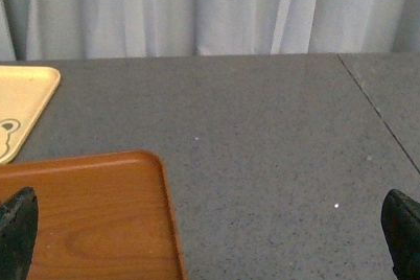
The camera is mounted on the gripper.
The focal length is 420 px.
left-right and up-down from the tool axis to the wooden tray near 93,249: Left: 82 mm and down: 226 mm.
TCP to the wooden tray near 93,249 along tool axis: 181 mm.
